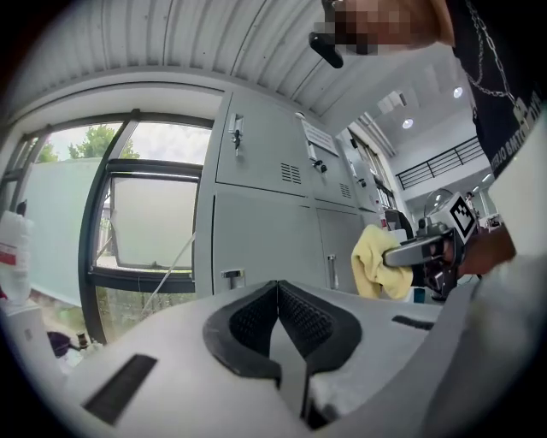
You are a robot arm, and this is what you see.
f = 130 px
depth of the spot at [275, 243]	11.4 in.
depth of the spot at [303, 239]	13.1 in.
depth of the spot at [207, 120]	44.3 in.
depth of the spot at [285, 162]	15.1 in.
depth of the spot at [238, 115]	13.8 in.
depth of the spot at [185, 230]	35.3 in.
